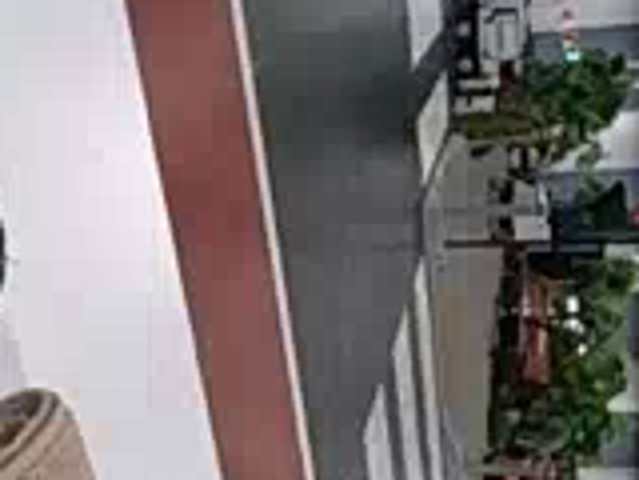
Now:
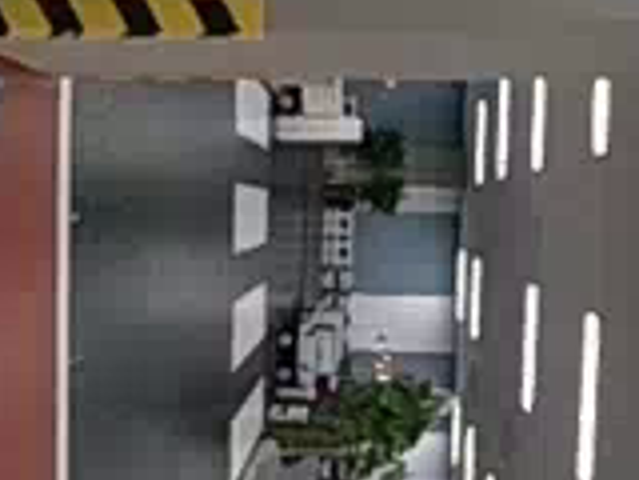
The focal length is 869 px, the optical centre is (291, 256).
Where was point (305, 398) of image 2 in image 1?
[489, 87]
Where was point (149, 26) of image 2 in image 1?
out of view
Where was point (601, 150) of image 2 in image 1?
out of view
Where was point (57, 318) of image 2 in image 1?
[234, 29]
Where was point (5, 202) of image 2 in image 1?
out of view
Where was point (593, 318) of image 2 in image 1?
out of view
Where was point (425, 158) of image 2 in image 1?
out of view
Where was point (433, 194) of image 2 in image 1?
out of view
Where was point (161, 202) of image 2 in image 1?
out of view
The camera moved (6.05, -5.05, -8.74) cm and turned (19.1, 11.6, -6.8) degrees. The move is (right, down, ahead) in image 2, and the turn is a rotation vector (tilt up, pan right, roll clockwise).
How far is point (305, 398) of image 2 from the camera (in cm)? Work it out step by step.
In image 1: (489, 87)
Lens distortion: small
With the camera's turn undone = (489, 87) rotated by (-19.1, -11.6, 6.8) degrees = (309, 394)
Disparity in x = 309 - 305 = 4 px, too small to triangulate
Depth ≈ 956.0 cm
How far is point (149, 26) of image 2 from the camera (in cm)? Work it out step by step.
In image 1: out of view, so can't triangulate
Depth ≈ 207.8 cm
